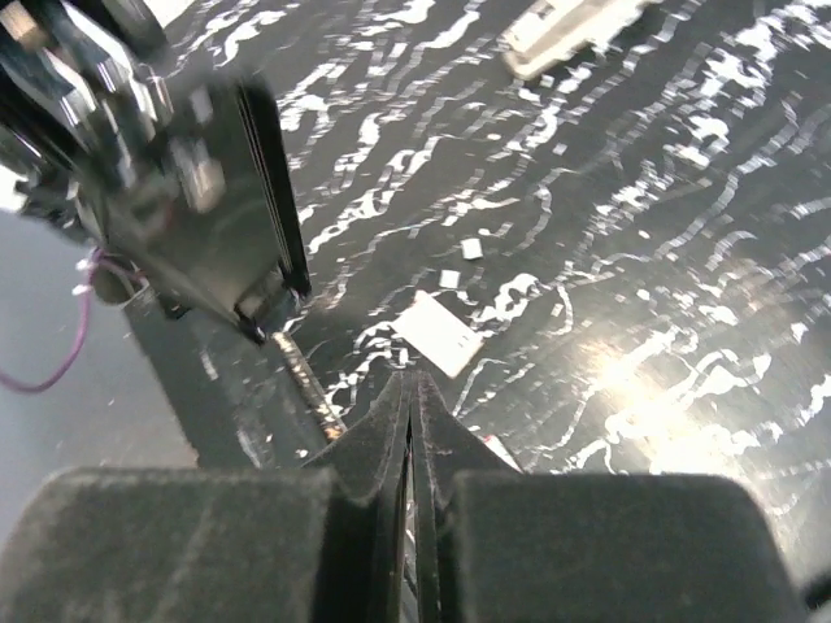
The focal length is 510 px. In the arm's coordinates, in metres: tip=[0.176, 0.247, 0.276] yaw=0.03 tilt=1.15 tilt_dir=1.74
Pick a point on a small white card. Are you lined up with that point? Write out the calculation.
Small white card: at (439, 336)
Going straight down, the gripper lands at: (515, 427)
Offset right in the picture ≈ -0.056 m
Offset up in the picture ≈ 0.073 m
Picture right, in the arm's axes = (cos(yaw), sin(yaw)) = (cos(0.03), sin(0.03)) = (1.000, 0.030)
Picture up, in the arm's axes = (-sin(yaw), cos(yaw)) = (-0.030, 1.000)
Move = offset right × picture right + offset up × picture up = -0.056 × (1.000, 0.030) + 0.073 × (-0.030, 1.000) = (-0.058, 0.071) m
Goal = tip + move = (0.176, 0.247) + (-0.058, 0.071) = (0.118, 0.318) m
Length of the move = √((-0.058)² + 0.071²) = 0.092 m
Lined up (within 0.02 m)? 0.092 ≥ 0.02, so no
